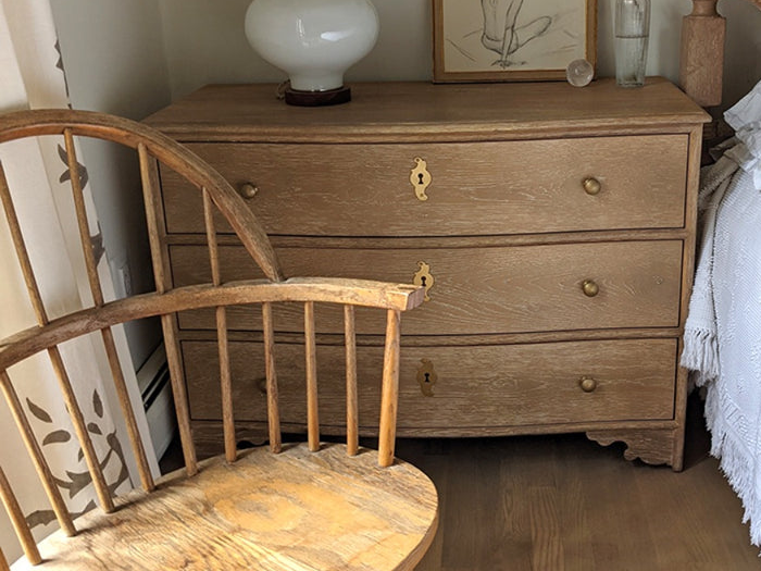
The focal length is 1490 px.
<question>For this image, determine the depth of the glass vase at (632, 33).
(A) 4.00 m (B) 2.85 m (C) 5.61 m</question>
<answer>B</answer>
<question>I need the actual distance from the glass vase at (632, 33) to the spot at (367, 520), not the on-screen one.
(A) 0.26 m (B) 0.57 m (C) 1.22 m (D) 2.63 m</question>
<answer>C</answer>
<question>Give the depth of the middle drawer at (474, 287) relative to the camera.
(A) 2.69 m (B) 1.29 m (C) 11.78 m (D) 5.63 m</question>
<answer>A</answer>
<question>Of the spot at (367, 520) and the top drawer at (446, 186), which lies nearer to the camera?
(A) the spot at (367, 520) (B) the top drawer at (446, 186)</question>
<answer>A</answer>
